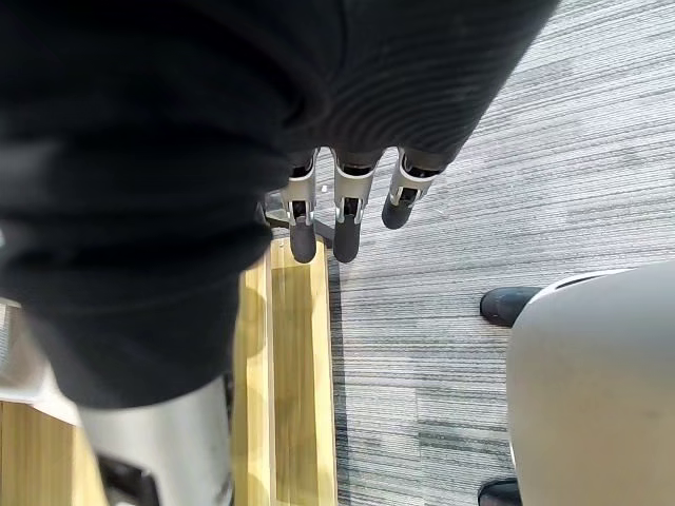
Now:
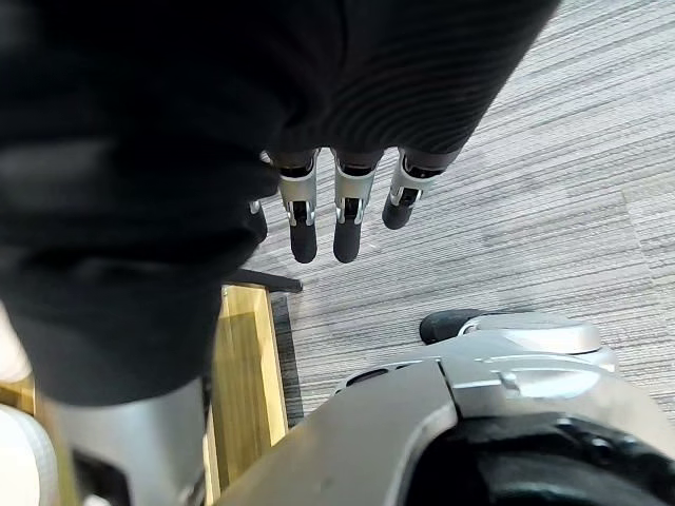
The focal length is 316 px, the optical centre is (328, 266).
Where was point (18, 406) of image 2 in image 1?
hidden
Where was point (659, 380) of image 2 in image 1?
out of view
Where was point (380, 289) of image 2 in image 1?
[441, 257]
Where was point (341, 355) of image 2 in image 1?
[389, 321]
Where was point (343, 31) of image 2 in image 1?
on the gripper
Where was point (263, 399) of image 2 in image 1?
[310, 352]
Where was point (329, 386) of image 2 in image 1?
[373, 349]
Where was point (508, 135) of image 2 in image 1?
[612, 103]
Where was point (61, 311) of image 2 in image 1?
on the gripper
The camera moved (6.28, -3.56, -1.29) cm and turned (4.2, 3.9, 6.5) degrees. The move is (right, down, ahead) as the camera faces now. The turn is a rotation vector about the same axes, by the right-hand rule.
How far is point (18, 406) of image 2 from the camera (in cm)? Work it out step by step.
Match in image 1: hidden, so can't triangulate
Depth by eye ≈ 23.5 cm
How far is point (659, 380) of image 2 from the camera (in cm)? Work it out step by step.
Match in image 1: out of view, so can't triangulate
Depth by eye ≈ 39.9 cm
